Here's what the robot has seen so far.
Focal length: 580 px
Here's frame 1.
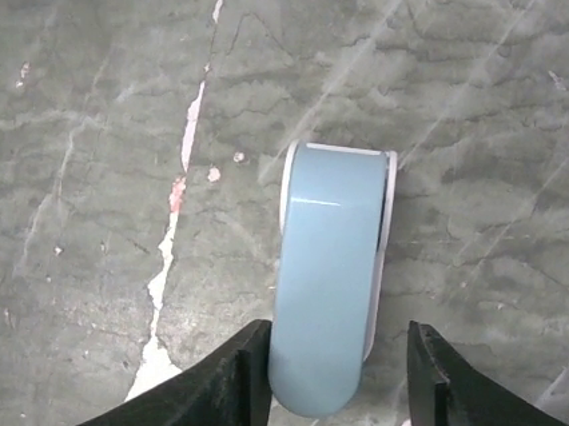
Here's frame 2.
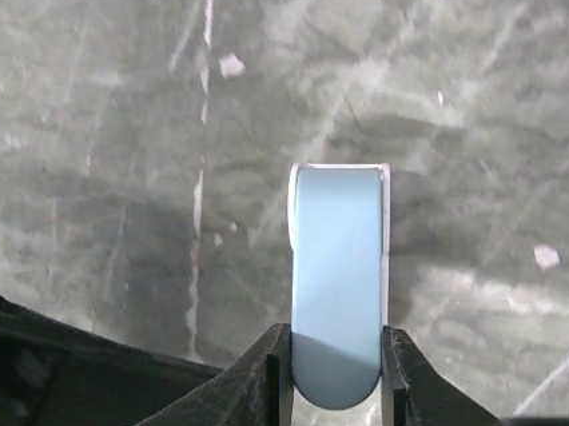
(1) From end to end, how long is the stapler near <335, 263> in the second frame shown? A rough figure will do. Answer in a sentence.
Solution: Taking its longest dimension, the stapler near <335, 263> in the second frame shown measures about 6 centimeters.
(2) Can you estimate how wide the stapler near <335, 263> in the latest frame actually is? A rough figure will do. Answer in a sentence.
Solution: A gripper closing on the stapler near <335, 263> in the latest frame needs an opening of about 2 centimeters.
